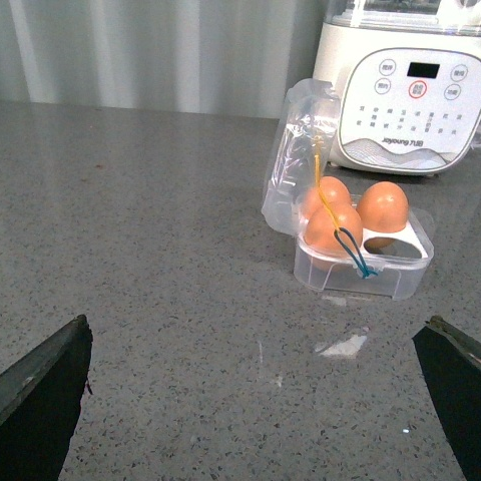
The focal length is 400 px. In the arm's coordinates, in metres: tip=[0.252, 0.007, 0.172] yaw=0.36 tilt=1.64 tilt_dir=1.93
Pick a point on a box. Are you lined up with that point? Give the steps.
Box: pixel (368, 281)
Going straight down, the gripper lands: below the image
Offset right in the image ≈ 0.108 m
Offset up in the image ≈ 0.175 m
Image right, in the arm's axes = (cos(yaw), sin(yaw)) = (cos(0.36), sin(0.36)) = (0.936, 0.352)
Image up, in the arm's axes = (-sin(yaw), cos(yaw)) = (-0.352, 0.936)
Move = offset right · image right + offset up · image up = 0.108 · (0.936, 0.352) + 0.175 · (-0.352, 0.936) = (0.039, 0.202) m
New position = tip + move = (0.252, 0.007) + (0.039, 0.202) = (0.291, 0.209) m
Distance to move = √(0.039² + 0.202²) = 0.206 m
Lined up (within 0.02 m)? 0.206 ≥ 0.02, so no
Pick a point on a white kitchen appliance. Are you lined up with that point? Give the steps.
White kitchen appliance: pixel (409, 85)
Going straight down, the gripper lands: below the image
Offset right in the image ≈ 0.202 m
Offset up in the image ≈ 0.386 m
Image right, in the arm's axes = (cos(yaw), sin(yaw)) = (cos(0.36), sin(0.36)) = (0.936, 0.352)
Image up, in the arm's axes = (-sin(yaw), cos(yaw)) = (-0.352, 0.936)
Move = offset right · image right + offset up · image up = 0.202 · (0.936, 0.352) + 0.386 · (-0.352, 0.936) = (0.053, 0.432) m
New position = tip + move = (0.252, 0.007) + (0.053, 0.432) = (0.305, 0.439) m
Distance to move = √(0.053² + 0.432²) = 0.435 m
Lined up (within 0.02 m)? 0.435 ≥ 0.02, so no
